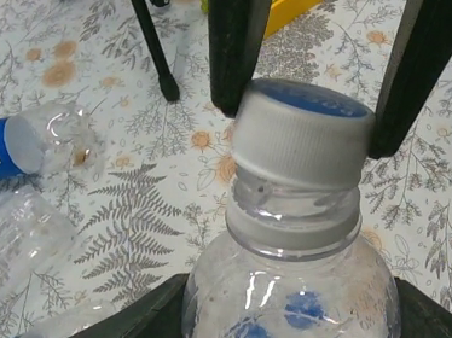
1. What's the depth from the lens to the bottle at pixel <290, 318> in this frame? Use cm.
It's roughly 11.0 cm from the lens.
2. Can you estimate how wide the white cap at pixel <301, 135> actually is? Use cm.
About 2.7 cm across.
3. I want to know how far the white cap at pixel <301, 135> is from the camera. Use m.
Around 0.089 m.
